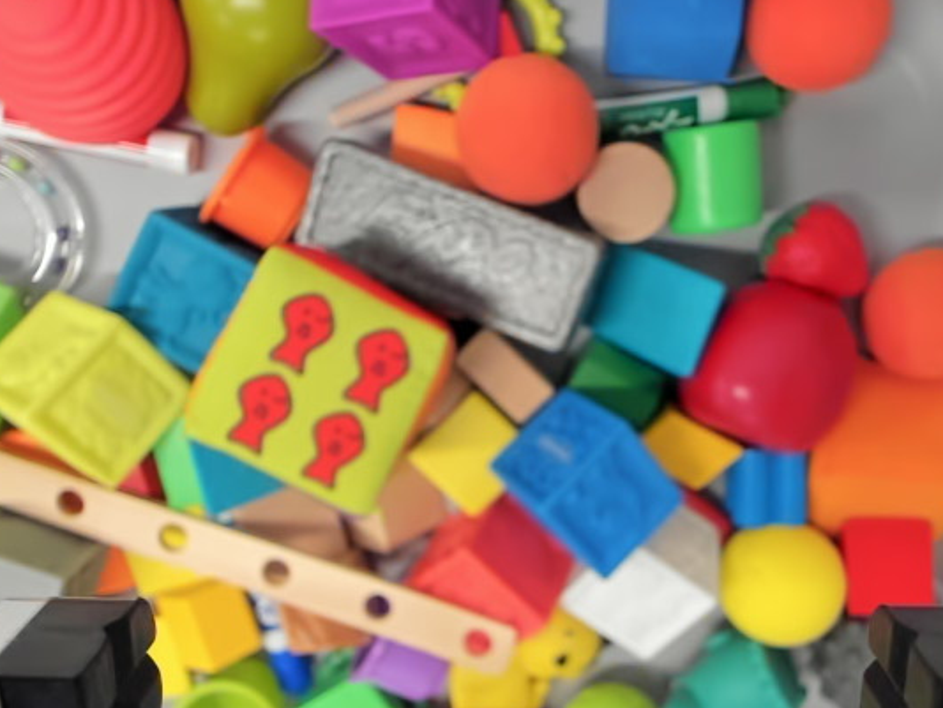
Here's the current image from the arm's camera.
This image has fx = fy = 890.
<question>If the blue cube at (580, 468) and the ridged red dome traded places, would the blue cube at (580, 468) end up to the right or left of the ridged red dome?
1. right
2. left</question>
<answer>2. left</answer>
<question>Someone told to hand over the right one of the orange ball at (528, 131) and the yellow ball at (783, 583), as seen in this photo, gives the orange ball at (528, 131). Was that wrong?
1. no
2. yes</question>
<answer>2. yes</answer>
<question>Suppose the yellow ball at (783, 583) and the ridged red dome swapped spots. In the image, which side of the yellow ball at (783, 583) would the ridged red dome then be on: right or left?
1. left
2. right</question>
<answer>2. right</answer>
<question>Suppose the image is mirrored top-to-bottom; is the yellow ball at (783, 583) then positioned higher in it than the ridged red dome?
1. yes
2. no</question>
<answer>1. yes</answer>
